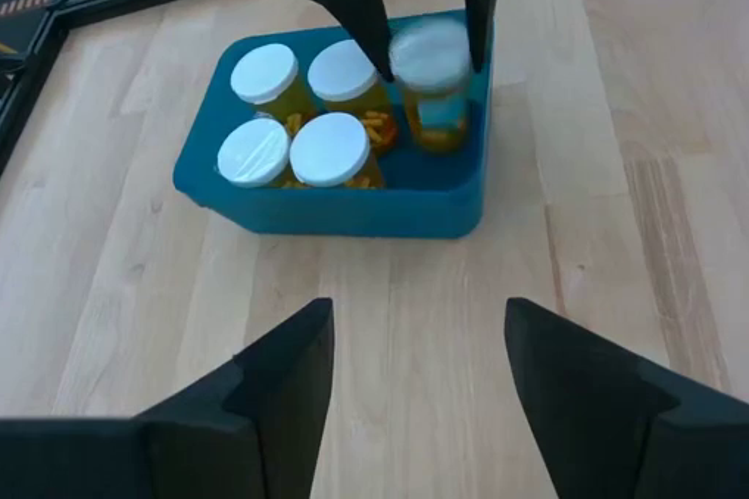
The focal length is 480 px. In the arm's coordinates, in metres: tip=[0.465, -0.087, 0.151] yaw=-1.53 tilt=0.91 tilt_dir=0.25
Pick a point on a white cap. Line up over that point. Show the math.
White cap: at (331, 143)
Going straight down, the gripper lands at: (481, 427)
Gap right in the picture ~ -0.059 m
Gap up in the picture ~ 0.135 m
Picture right, in the arm's axes = (cos(yaw), sin(yaw)) = (cos(-1.53), sin(-1.53)) = (0.041, -0.999)
Picture up, in the arm's axes = (-sin(yaw), cos(yaw)) = (0.999, 0.041)
Move = gap right * picture right + gap up * picture up = -0.059 * (0.041, -0.999) + 0.135 * (0.999, 0.041) = (0.132, 0.064) m
Goal = tip + move = (0.465, -0.087) + (0.132, 0.064) = (0.597, -0.023) m
Distance to move = sqrt(0.132**2 + 0.064**2) = 0.147 m
Lined up already (within 0.02 m)? 0.147 >= 0.02, so no
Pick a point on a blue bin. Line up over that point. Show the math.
Blue bin: at (428, 206)
Going straight down, the gripper lands at: (481, 427)
Gap right in the picture ~ -0.011 m
Gap up in the picture ~ 0.098 m
Picture right, in the arm's axes = (cos(yaw), sin(yaw)) = (cos(-1.53), sin(-1.53)) = (0.041, -0.999)
Picture up, in the arm's axes = (-sin(yaw), cos(yaw)) = (0.999, 0.041)
Move = gap right * picture right + gap up * picture up = -0.011 * (0.041, -0.999) + 0.098 * (0.999, 0.041) = (0.097, 0.015) m
Goal = tip + move = (0.465, -0.087) + (0.097, 0.015) = (0.562, -0.072) m
Distance to move = sqrt(0.097**2 + 0.015**2) = 0.098 m
Lined up already (within 0.02 m)? 0.098 >= 0.02, so no
